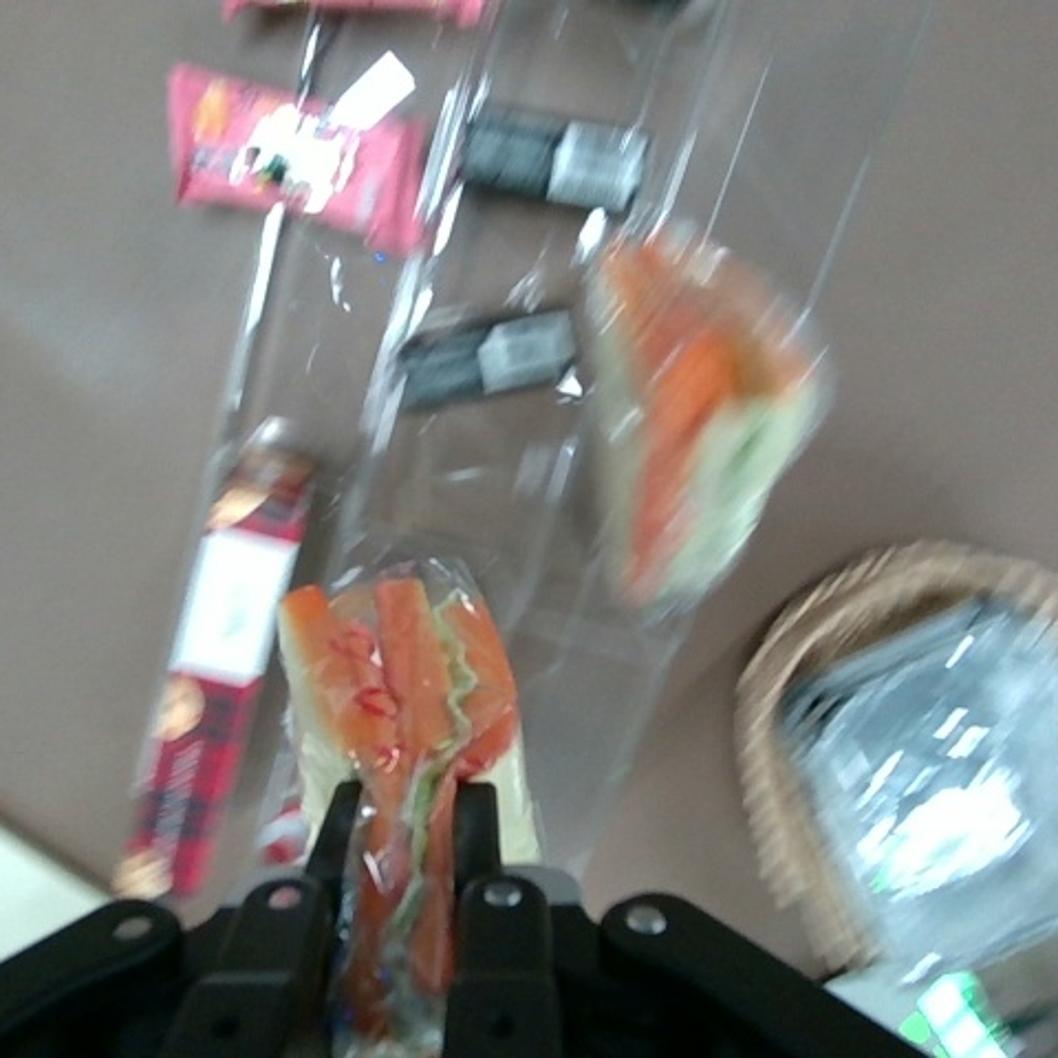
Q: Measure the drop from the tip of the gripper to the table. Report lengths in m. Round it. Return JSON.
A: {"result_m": 0.37}
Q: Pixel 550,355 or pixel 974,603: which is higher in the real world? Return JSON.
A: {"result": "pixel 550,355"}
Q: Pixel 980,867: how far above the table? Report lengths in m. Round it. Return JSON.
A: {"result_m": 0.09}
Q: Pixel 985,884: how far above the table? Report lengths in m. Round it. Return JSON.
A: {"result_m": 0.08}
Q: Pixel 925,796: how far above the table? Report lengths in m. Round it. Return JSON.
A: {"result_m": 0.08}
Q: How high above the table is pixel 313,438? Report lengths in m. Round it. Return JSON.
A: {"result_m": 0.00}
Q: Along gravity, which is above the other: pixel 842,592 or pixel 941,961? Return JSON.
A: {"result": "pixel 941,961"}
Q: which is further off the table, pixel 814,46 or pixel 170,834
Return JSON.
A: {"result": "pixel 170,834"}
